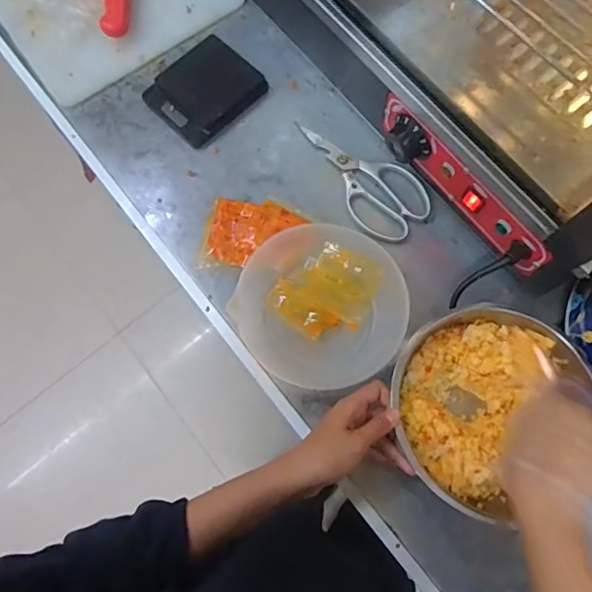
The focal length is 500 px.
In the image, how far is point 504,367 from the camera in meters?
0.516

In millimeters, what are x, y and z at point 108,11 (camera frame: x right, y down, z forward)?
(-242, -369, 652)

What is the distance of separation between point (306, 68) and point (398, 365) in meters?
0.412

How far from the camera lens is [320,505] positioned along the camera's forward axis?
0.510m

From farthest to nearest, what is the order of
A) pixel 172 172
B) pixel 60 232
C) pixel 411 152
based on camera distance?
1. pixel 60 232
2. pixel 172 172
3. pixel 411 152

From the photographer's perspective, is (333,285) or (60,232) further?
(60,232)

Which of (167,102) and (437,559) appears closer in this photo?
(437,559)

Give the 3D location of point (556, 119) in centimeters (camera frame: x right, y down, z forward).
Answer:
(25.3, -17.2, 48.8)

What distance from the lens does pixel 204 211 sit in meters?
0.604

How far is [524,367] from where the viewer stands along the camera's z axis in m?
0.510

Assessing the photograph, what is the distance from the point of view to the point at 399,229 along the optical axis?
593 mm

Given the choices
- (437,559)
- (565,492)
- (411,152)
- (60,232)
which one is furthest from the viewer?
(60,232)

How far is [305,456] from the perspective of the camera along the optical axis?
16.62 inches

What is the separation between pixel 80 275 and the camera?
231.4cm

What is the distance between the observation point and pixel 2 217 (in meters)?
1.870

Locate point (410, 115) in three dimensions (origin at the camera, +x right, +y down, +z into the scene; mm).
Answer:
(120, -189, 527)

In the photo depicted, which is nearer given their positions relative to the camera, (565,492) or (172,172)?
(565,492)

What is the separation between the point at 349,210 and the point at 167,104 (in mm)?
266

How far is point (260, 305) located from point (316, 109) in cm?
26.8

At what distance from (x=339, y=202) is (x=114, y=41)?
0.363m

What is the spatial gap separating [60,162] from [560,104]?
184.3 centimetres

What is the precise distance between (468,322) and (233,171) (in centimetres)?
32.3

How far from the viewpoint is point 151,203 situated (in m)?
0.606
